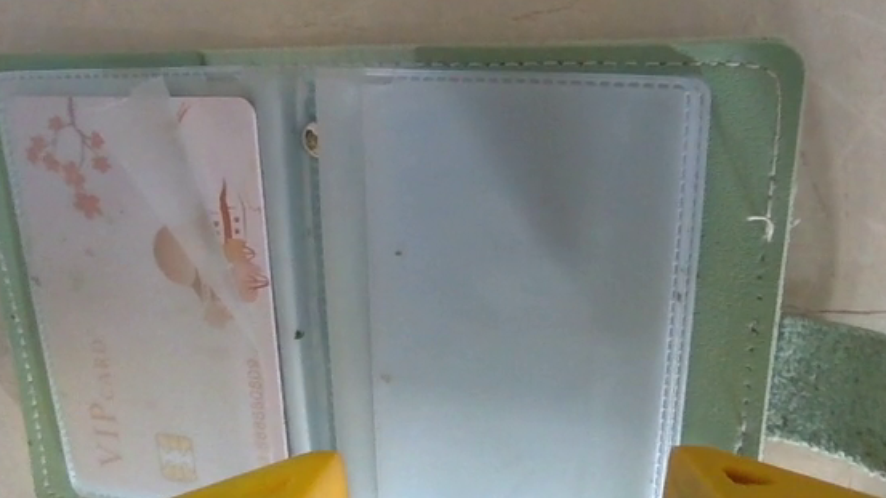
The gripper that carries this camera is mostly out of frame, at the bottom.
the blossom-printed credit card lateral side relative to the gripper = Left
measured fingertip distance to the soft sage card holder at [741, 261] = 1.9 in
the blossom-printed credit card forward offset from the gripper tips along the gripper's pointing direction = 1.5 in
